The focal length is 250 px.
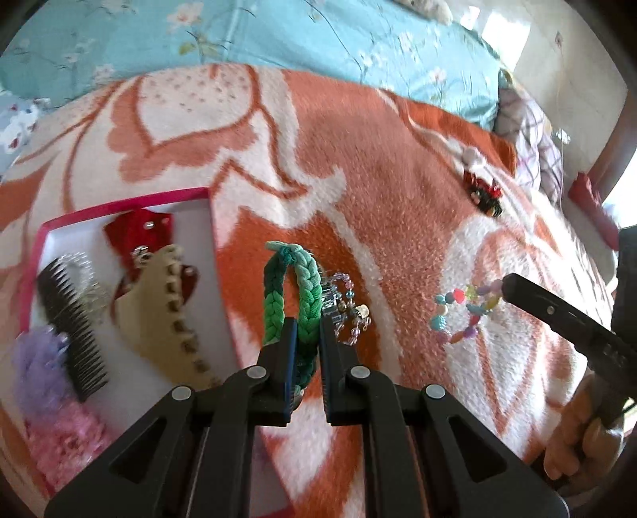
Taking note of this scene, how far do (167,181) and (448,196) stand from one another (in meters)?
0.38

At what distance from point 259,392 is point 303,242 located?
0.20 metres

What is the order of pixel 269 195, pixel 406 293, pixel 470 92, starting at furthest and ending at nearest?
1. pixel 470 92
2. pixel 269 195
3. pixel 406 293

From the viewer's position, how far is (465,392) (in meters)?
0.17

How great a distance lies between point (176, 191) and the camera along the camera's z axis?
205 mm

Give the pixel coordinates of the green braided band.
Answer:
(306, 314)

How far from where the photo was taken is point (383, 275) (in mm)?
245

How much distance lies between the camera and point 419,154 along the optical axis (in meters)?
0.36

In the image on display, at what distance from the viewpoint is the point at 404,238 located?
10.67 inches

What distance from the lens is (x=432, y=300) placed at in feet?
0.75

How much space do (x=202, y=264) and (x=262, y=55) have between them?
38.7 centimetres

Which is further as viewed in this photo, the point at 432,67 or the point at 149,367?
the point at 432,67

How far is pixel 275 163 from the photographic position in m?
0.31

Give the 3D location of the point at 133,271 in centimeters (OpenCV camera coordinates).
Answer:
(-14.0, 0.8, 16.4)

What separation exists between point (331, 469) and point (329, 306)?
0.477 ft

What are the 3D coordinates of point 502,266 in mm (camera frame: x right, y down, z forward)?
(286, 8, 275)

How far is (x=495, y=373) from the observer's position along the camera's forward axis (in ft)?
0.58

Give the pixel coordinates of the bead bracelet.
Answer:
(466, 311)

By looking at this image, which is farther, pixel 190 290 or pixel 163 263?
pixel 190 290
